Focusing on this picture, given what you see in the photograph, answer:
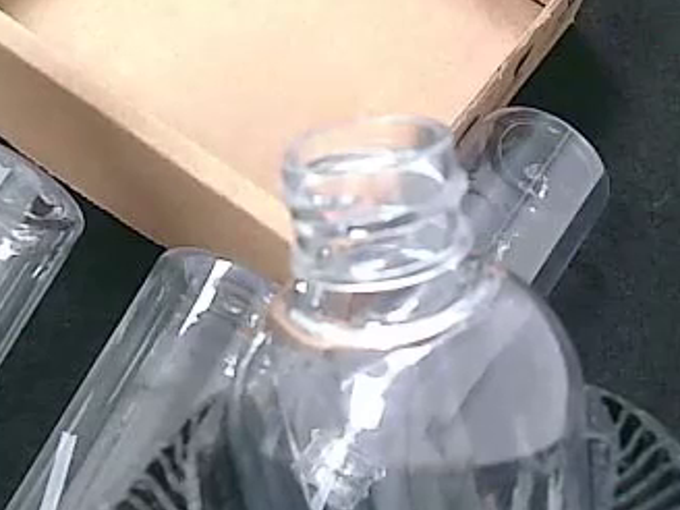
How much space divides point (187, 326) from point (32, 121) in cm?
6.6

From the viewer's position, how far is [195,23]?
0.29 m

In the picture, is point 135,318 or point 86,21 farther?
point 86,21

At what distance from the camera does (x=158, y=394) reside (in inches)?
8.31

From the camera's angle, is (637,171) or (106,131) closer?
(106,131)

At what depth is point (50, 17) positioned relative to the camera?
0.29 m

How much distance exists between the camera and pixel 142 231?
250 mm

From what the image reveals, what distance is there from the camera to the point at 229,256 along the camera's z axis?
0.742 ft

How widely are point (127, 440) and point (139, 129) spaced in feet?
0.22

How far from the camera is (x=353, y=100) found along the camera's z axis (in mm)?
283

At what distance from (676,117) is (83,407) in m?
0.20

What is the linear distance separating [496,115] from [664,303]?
0.07 meters

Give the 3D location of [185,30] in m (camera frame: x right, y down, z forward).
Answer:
(-0.045, -0.067, 0.290)

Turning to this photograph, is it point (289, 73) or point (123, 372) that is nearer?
point (123, 372)

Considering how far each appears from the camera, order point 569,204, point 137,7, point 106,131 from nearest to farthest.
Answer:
point 106,131 < point 569,204 < point 137,7

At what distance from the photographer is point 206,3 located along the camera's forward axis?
295 millimetres

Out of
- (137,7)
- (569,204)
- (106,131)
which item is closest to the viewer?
(106,131)

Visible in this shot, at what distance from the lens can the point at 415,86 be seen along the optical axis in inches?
11.35

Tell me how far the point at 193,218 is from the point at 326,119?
2.83 inches

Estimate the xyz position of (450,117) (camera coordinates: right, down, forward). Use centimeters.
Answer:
(3.4, -4.2, 28.5)

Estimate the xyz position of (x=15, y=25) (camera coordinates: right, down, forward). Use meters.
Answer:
(-0.069, -0.049, 0.214)

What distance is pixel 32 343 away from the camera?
243 mm

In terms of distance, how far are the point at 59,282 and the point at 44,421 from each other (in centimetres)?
3.7
